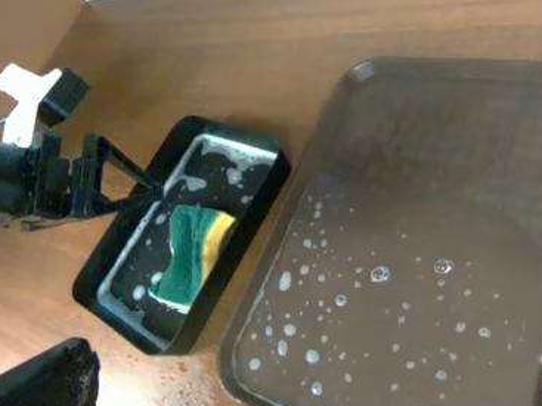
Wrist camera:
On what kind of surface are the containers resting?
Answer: A brown, wood-like surface
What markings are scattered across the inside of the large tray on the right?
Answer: Whitish spots of foam or bubbles
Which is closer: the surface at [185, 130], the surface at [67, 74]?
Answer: surface at [67, 74]
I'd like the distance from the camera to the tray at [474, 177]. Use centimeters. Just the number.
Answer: 45.1
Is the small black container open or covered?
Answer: Open, with no cover
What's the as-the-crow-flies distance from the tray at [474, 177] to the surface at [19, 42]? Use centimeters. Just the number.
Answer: 93.1
